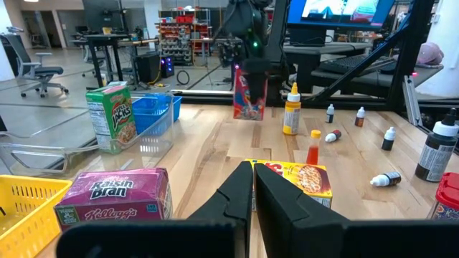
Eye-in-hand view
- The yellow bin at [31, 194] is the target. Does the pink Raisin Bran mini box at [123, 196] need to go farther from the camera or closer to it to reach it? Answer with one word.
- farther
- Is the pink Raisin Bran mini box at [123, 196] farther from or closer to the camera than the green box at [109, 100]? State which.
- closer
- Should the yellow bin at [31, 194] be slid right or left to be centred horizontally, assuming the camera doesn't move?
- right
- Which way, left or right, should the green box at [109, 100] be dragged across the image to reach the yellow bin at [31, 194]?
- left
